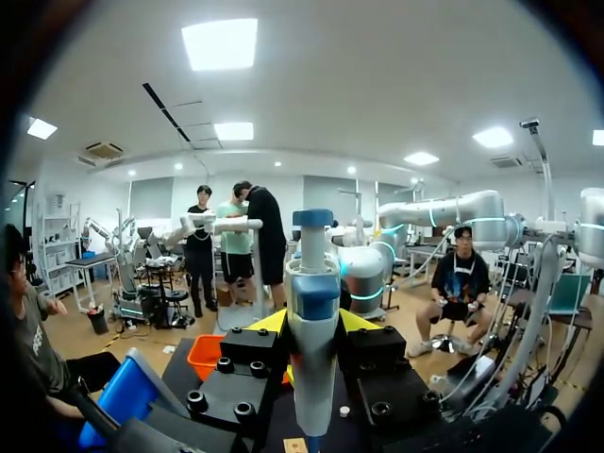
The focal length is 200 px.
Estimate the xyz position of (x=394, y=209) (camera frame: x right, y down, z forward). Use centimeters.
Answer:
(32.4, -10.4, 73.0)

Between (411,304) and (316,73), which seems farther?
(411,304)

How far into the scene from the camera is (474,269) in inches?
48.74

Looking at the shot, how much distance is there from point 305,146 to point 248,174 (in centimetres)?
205.9

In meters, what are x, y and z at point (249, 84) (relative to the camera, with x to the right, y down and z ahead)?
(-0.634, -1.568, 1.565)

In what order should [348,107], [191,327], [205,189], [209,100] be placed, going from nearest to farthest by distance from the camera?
1. [209,100]
2. [191,327]
3. [348,107]
4. [205,189]

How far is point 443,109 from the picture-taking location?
1.71 meters

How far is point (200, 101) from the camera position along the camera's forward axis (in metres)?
1.68

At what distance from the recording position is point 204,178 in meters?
4.63

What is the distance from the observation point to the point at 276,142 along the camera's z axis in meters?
3.29

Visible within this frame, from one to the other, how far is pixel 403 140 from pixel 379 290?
3378 mm

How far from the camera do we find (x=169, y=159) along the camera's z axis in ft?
10.29

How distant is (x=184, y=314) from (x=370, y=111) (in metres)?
3.63

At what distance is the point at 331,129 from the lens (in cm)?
281.7

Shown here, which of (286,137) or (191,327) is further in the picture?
(286,137)

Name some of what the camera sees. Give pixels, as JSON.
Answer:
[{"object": "pipette", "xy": [313, 359]}]

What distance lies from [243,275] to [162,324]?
127.1 centimetres

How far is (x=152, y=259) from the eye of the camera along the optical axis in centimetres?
172.5
